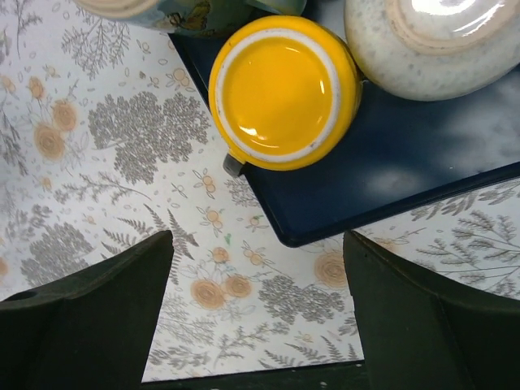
1. If I poke the right side of the speckled mug at pixel (192, 18), as seen in the image, does it move closer to the yellow mug at pixel (286, 77)?
no
2. With x set to the speckled mug at pixel (192, 18)'s center column, would img[:, :x] contain the yellow mug at pixel (286, 77)'s center?
no
